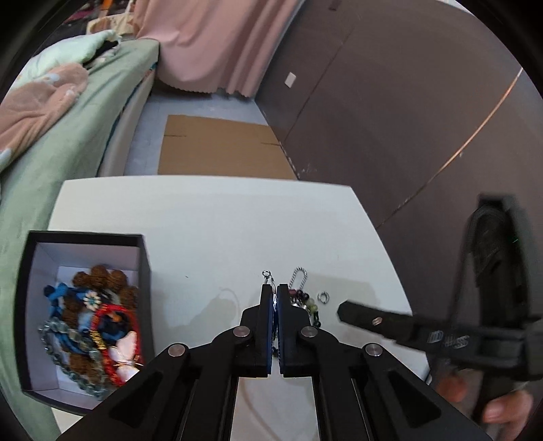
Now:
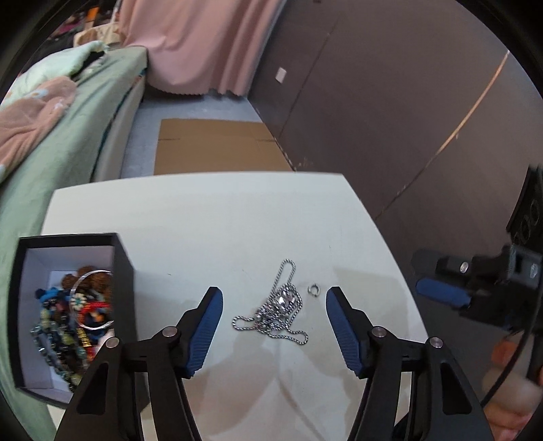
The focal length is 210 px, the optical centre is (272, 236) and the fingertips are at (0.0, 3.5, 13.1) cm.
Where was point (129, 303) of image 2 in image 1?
[147, 304]
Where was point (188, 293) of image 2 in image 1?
[204, 295]
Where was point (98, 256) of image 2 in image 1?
[114, 256]
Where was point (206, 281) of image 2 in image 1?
[219, 283]
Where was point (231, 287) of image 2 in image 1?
[245, 291]
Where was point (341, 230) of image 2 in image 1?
[348, 241]
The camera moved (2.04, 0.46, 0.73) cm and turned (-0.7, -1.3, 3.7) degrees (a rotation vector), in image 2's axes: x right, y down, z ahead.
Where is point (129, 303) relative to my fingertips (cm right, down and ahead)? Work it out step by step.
Match in image 1: (147, 304)
Lens distortion: too large to triangulate
Depth ≈ 12.0 cm
Right of the camera ≈ -10.5 cm
Down from the camera ≈ 4.9 cm
From the fingertips = (right, down, depth) − fingertips = (-10.5, 4.9, 12.0) − (0.0, 3.5, 13.1) = (-10.5, 1.4, -1.1) cm
Between the fingers? no
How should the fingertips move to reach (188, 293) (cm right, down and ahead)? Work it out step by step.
Match in image 1: (204, 295)
Lens distortion: too large to triangulate
Depth ≈ 16.0 cm
Right of the camera ≈ -7.0 cm
Down from the camera ≈ 4.8 cm
From the fingertips = (right, down, depth) − fingertips = (-7.0, 4.8, 16.0) − (0.0, 3.5, 13.1) = (-7.0, 1.3, 2.9) cm
Between the fingers? no
